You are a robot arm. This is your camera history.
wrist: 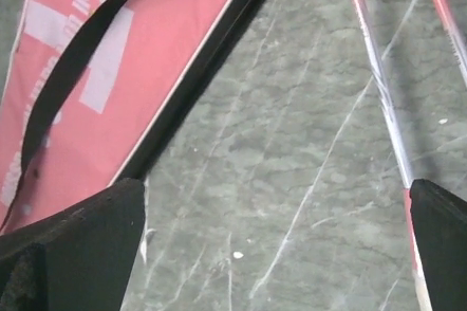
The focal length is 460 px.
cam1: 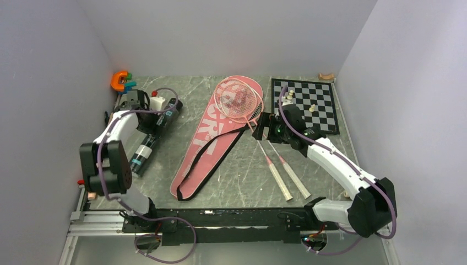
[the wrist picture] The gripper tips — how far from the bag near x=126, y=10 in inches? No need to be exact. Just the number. 9
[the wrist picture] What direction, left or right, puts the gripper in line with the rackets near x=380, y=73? right
